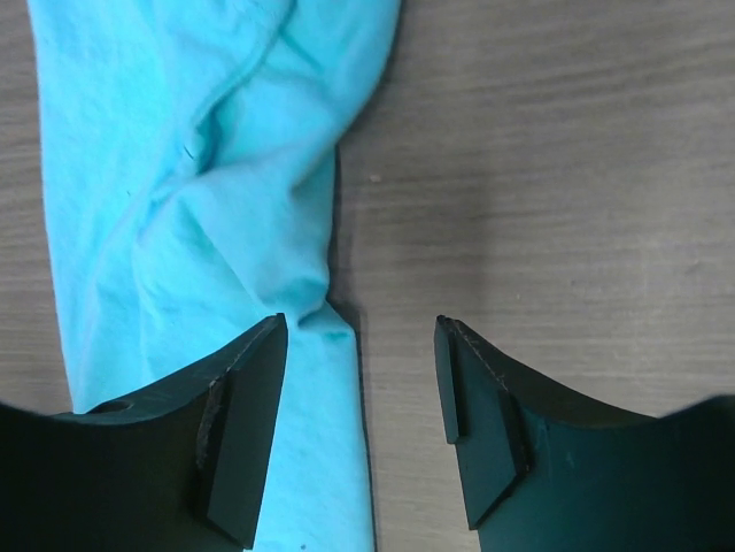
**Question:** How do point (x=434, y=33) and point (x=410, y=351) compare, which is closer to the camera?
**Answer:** Point (x=434, y=33)

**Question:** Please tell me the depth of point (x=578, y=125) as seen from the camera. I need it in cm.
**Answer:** ~16.7 cm

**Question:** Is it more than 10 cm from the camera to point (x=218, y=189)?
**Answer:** Yes

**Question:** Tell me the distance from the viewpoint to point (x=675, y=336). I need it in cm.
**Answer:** ~17.2 cm

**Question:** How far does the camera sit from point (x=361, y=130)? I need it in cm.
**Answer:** ~19.0 cm

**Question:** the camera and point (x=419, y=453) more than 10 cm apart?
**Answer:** Yes

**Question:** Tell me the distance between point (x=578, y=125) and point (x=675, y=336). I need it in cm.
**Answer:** ~8.9 cm

